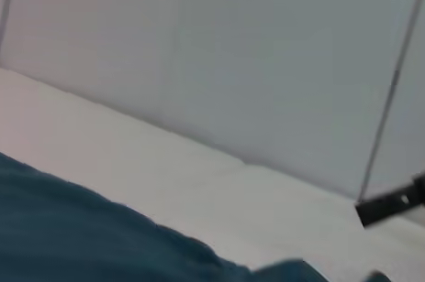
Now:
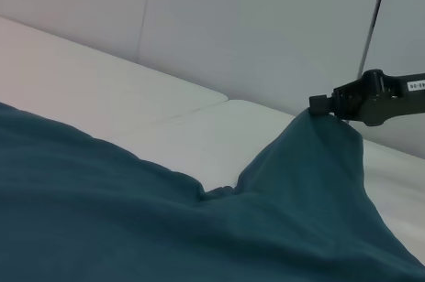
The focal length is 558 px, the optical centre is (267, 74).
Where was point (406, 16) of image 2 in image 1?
[422, 88]
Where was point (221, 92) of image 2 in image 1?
[238, 157]
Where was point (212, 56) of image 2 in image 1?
[230, 121]
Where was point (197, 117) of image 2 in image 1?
[213, 183]
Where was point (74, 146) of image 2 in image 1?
[92, 209]
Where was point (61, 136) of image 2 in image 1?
[79, 199]
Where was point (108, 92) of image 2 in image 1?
[127, 154]
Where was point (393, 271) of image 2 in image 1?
out of view
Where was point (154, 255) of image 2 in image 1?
out of view
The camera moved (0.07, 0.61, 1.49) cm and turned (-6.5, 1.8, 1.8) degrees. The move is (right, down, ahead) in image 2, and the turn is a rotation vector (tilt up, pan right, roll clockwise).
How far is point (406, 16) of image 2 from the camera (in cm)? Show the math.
Match in image 1: (422, 88)
Lens distortion: small
Corrected for the turn = (422, 88) rotated by (6.5, -1.8, -1.8) degrees = (403, 20)
Disparity in y = 20 - 16 = 4 px, too small to triangulate
Estimated depth ~ 80.7 cm
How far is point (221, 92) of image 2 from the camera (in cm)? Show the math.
Match in image 1: (238, 157)
Lens distortion: small
Corrected for the turn = (238, 157) rotated by (6.5, -1.8, -1.8) degrees = (222, 94)
Disparity in y = 94 - 92 = 2 px, too small to triangulate
Estimated depth ~ 93.2 cm
